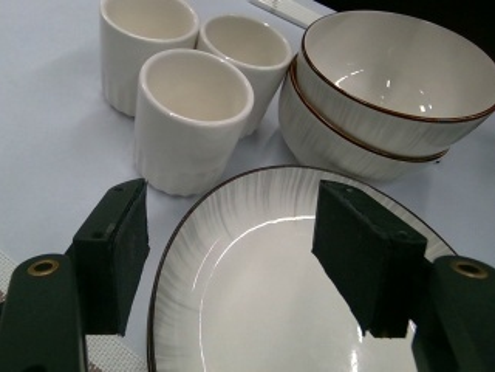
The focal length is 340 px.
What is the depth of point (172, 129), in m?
0.167
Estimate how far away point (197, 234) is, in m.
0.172
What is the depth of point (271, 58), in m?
0.237
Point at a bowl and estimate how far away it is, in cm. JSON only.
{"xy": [324, 148], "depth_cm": 20.3}
